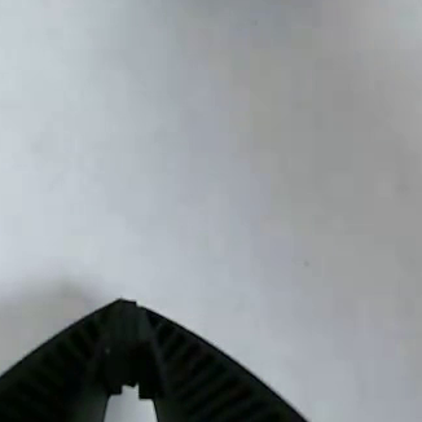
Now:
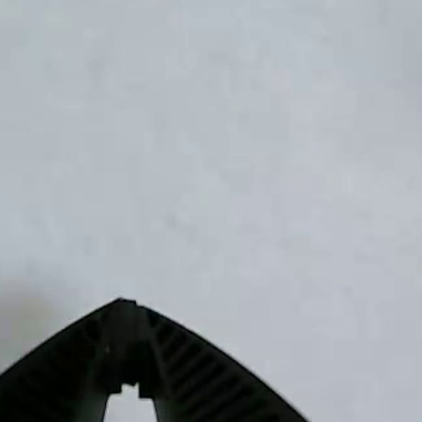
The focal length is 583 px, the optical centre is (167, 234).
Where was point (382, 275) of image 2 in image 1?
[335, 343]
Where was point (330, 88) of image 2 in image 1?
[265, 101]
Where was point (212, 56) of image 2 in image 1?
[113, 61]
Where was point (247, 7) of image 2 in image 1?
out of view
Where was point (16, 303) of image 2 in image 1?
out of view
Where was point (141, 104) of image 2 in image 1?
[24, 131]
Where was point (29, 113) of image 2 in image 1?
out of view
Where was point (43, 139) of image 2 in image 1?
out of view
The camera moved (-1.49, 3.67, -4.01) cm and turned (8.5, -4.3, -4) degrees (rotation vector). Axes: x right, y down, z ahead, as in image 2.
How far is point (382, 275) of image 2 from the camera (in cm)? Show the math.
Same point in image 1: (335, 343)
Lens distortion: small
With the camera's turn undone = (335, 343) rotated by (-8.5, 4.3, 4) degrees = (380, 454)
Disparity in y = 454 − 275 = 179 px
Pixels from centre = 454 − 234 = 220 px
Depth = (focal length × move down − pixels from centre × move ahead) ÷ disparity = (583 × 3.67 − 220 × (-4.01)) ÷ 179 = (2139.61 − (-882.2)) ÷ 179 = 3021.81 ÷ 179 = 16.9 cm
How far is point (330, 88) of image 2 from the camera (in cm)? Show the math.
Same point in image 1: (265, 101)
Lens distortion: small
With the camera's turn undone = (265, 101) rotated by (-8.5, 4.3, 4) degrees = (314, 197)
Disparity in y = 197 − 88 = 109 px
Pixels from centre = 197 − 234 = -37 px
Depth = (focal length × move down − pixels from centre × move ahead) ÷ disparity = (583 × 3.67 − (-37) × (-4.01)) ÷ 109 = (2139.61 − 148.37) ÷ 109 = 1991.24 ÷ 109 = 18.3 cm
